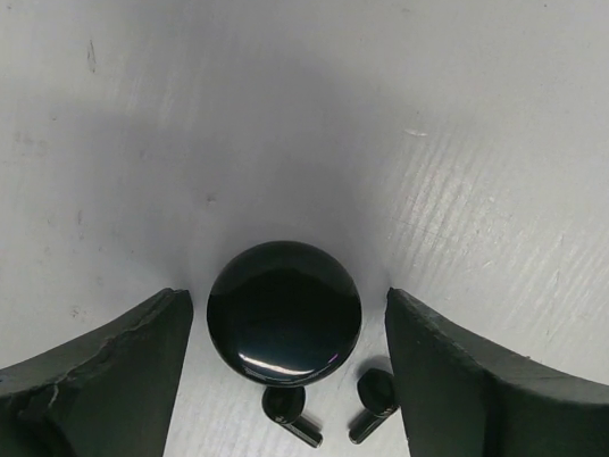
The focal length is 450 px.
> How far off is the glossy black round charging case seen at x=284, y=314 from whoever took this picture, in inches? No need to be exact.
About 5 inches.
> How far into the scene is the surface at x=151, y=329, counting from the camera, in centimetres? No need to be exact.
Its depth is about 11 centimetres.
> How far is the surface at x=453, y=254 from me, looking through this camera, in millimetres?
The surface at x=453, y=254 sits about 149 millimetres away.
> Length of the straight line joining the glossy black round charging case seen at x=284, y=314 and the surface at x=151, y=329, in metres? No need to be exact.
Close to 0.04 metres.
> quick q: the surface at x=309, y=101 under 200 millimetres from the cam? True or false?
True.
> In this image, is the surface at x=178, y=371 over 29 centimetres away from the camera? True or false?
False.
